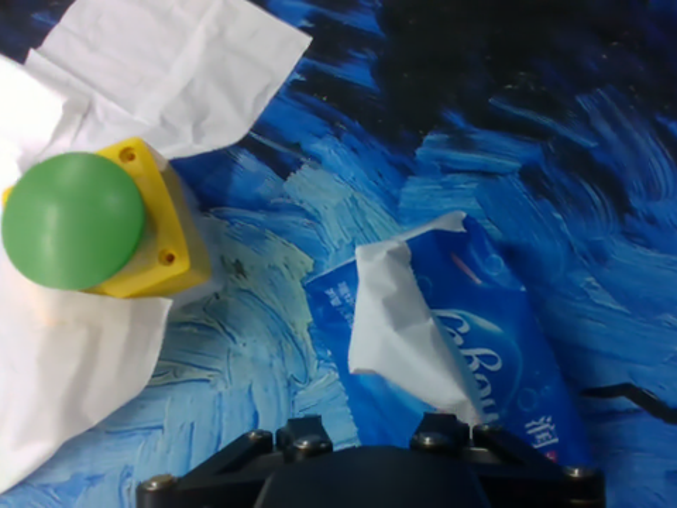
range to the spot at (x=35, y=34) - 0.389m
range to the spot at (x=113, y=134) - 0.368m
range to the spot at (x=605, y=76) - 0.350m
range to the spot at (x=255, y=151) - 0.362m
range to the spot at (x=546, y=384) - 0.279m
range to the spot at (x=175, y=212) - 0.293m
